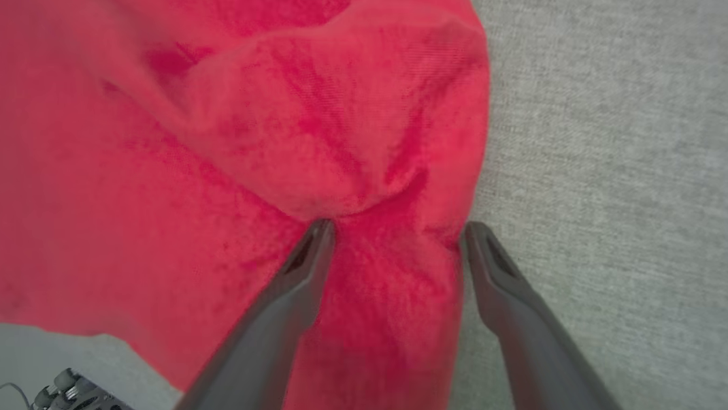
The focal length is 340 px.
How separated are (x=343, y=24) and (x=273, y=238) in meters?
0.073

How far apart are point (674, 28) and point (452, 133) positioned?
71 millimetres

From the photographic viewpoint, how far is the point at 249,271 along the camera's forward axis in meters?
0.122

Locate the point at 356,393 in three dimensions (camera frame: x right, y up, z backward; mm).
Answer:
(-2, -63, -112)

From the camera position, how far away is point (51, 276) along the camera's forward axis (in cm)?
14.5

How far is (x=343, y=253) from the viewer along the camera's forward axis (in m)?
0.112

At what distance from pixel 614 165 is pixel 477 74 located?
0.157 feet

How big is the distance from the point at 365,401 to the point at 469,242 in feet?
0.209

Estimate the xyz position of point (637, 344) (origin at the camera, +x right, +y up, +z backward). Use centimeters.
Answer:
(7.9, -4.0, -9.0)

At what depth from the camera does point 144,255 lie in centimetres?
13.0

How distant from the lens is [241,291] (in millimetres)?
123

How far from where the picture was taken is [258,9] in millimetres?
119

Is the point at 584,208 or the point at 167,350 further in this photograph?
the point at 167,350

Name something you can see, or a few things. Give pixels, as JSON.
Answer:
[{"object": "red cloth", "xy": [189, 125]}]

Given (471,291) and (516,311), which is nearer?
(516,311)

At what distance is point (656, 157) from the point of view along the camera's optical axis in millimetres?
88

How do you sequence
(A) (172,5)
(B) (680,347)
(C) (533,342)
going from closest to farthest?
1. (C) (533,342)
2. (B) (680,347)
3. (A) (172,5)

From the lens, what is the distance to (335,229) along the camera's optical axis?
109 millimetres
